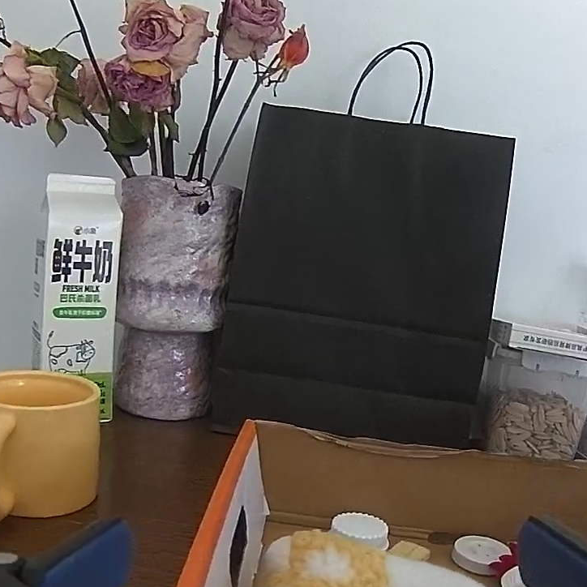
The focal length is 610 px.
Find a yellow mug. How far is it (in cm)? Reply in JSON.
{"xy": [33, 443], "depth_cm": 34.1}
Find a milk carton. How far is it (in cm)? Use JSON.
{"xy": [78, 293], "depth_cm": 51.9}
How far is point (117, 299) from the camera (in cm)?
56.8
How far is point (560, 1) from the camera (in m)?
0.603
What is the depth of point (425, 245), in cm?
56.0
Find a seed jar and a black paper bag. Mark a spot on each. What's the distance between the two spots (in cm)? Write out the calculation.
Seed jar: at (536, 414), depth: about 57.7 cm
Black paper bag: at (370, 268), depth: about 56.7 cm
Offset in the image plane: about 21.8 cm
Depth offset = 57.7 - 56.7 = 1.0 cm
Total distance = sqrt(offset in the image plane^2 + depth offset^2) = sqrt(21.8^2 + 1.0^2) = 21.8 cm
